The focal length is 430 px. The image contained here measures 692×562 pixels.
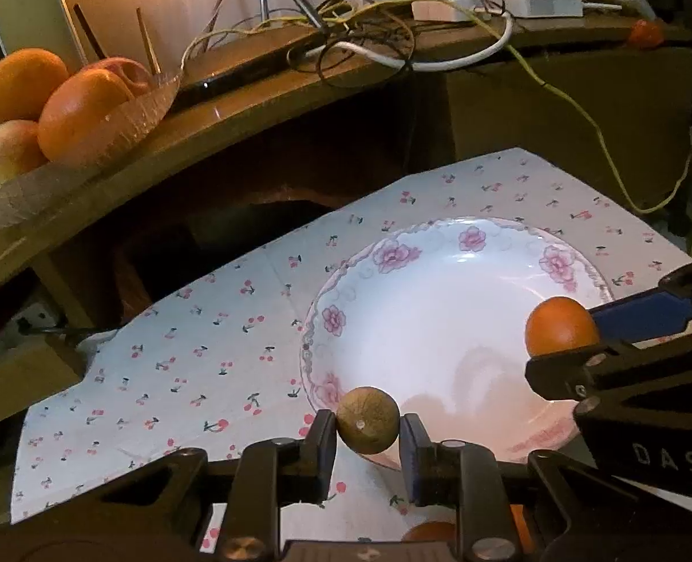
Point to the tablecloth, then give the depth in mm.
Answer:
[227, 326], 325 mm

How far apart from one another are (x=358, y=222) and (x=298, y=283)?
0.256 ft

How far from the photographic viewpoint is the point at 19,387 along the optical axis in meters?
0.310

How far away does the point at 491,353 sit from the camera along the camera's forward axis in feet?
0.776

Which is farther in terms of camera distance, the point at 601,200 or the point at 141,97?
the point at 601,200

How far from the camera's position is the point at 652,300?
4.92 inches

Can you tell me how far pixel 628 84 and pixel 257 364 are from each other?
0.519 metres

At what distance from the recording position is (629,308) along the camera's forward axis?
0.444 ft

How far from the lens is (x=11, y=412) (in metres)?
0.320

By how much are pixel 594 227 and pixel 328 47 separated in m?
0.279

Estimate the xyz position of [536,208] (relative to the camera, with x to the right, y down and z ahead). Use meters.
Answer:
(0.158, -0.064, 0.328)

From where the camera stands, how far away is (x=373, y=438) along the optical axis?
14.1 cm

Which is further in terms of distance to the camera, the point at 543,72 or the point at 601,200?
the point at 543,72

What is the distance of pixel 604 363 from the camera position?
0.340ft

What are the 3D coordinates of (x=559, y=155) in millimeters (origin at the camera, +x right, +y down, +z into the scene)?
(241, -149, 431)

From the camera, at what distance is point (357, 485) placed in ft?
0.682

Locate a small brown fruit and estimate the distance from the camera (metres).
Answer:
(367, 419), 0.143 metres

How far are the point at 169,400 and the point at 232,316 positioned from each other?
8.5 cm

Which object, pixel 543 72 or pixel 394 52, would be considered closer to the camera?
pixel 394 52
